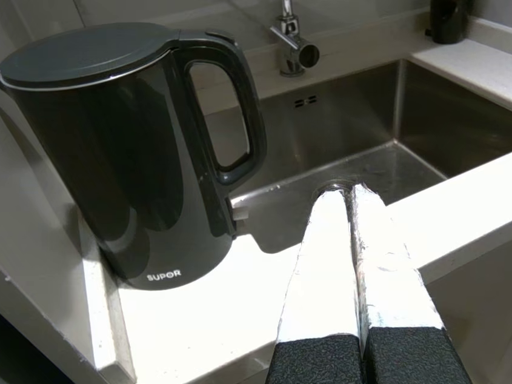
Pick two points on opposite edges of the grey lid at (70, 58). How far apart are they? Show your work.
Actual size ~ 12.6 cm
Edges: (1, 73), (177, 36)
Size in the image = sqrt((177 - 1)**2 + (73 - 36)**2) = 180 px
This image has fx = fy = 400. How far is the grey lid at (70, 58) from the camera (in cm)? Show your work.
Distance = focal length * actual size / size in the image = 400 * 12.6 / 180 = 28.0 cm
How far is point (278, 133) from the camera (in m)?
0.815
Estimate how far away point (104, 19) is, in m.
0.644
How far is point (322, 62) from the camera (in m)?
0.833
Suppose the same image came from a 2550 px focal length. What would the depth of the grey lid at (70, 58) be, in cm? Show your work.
Distance = focal length * actual size / size in the image = 2550 * 12.6 / 180 = 178.5 cm
